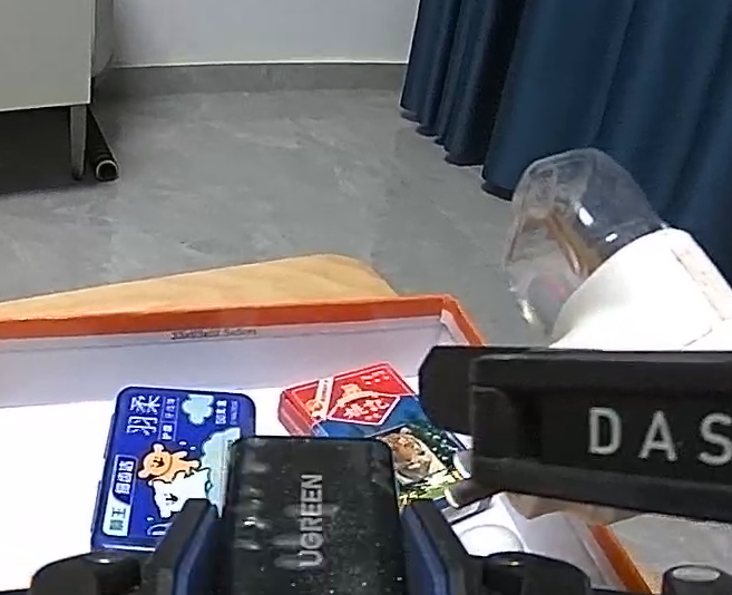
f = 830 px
### Now find how far the surface at 392,93 is from the surface at 373,11. No need to be exact. Reply in plain English.
Looks like 21 centimetres.

### What's the camera depth reading for the surface at 392,93? No need to be exact. Reply in plain English.
It's 194 centimetres away.

### Which is nearer in depth, the surface at 373,11 or the surface at 677,442? Reply in plain English.
The nearer one is the surface at 677,442.

